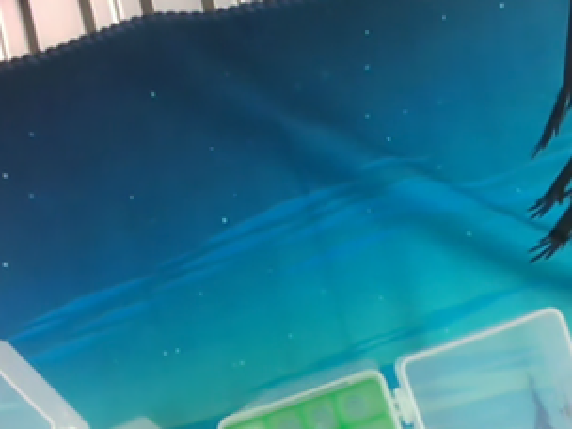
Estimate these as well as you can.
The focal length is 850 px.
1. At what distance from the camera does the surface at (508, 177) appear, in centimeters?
Around 54.2 centimeters.
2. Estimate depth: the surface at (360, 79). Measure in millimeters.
Roughly 559 millimeters.
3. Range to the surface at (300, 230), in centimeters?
It's 55.6 centimeters away.
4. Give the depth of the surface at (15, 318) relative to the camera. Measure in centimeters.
It's 57.2 centimeters away.
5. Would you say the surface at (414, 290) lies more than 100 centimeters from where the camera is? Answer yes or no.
No.
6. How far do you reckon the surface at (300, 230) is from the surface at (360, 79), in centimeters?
About 10.6 centimeters.
